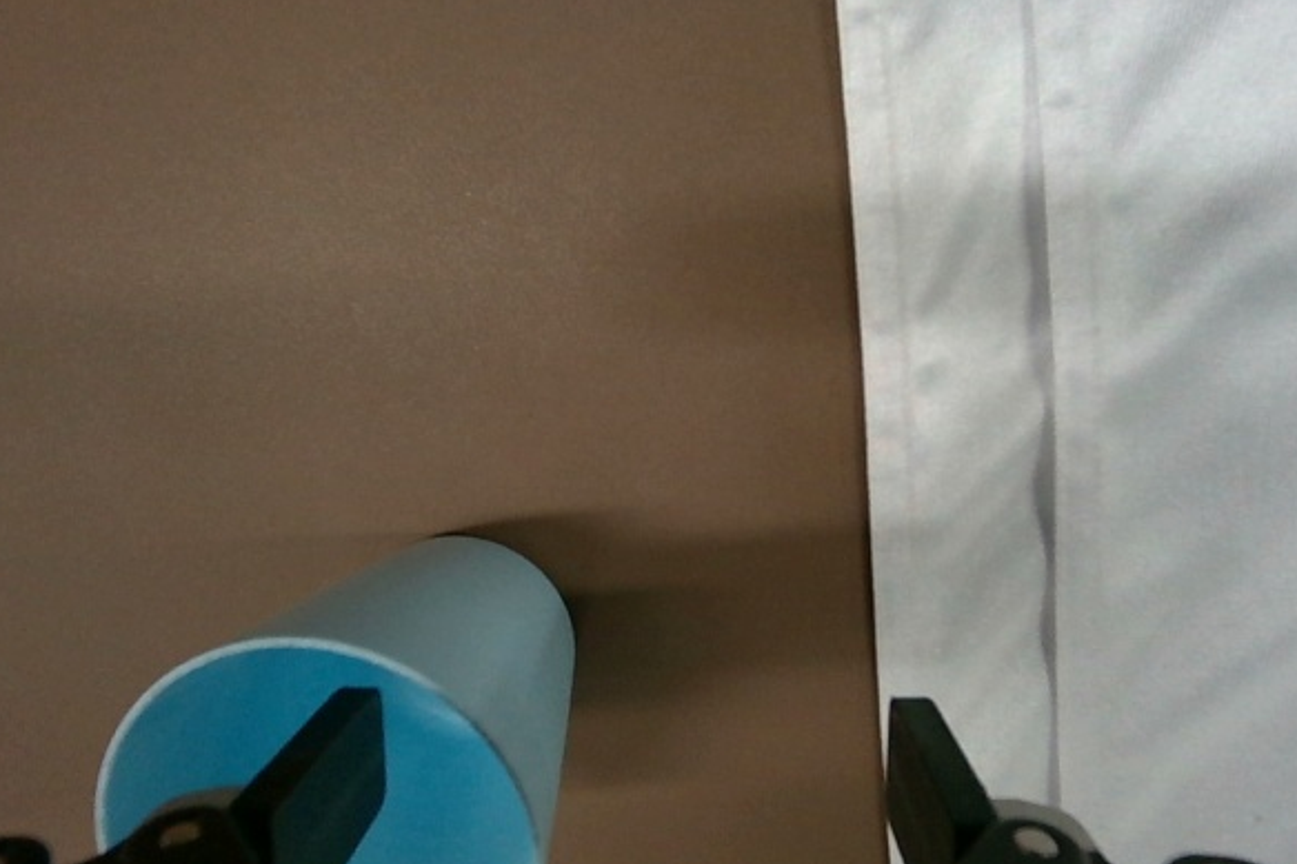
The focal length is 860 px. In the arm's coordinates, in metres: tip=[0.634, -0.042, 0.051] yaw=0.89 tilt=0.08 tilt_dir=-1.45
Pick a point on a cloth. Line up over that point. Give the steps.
Cloth: at (1120, 76)
Spot straight below the gripper: (663, 623)
Error right in the picture ≈ 0.104 m
Error up in the picture ≈ 0.129 m
Picture right, in the arm's axes = (cos(yaw), sin(yaw)) = (cos(0.89), sin(0.89)) = (0.629, 0.777)
Picture up, in the arm's axes = (-sin(yaw), cos(yaw)) = (-0.777, 0.629)
Move = error right × picture right + error up × picture up = 0.104 × (0.629, 0.777) + 0.129 × (-0.777, 0.629) = (-0.035, 0.162) m
Goal = tip + move = (0.634, -0.042) + (-0.035, 0.162) = (0.599, 0.120) m
Length of the move = √((-0.035)² + 0.162²) = 0.166 m
Lined up already (within 0.02 m)? 0.166 ≥ 0.02, so no
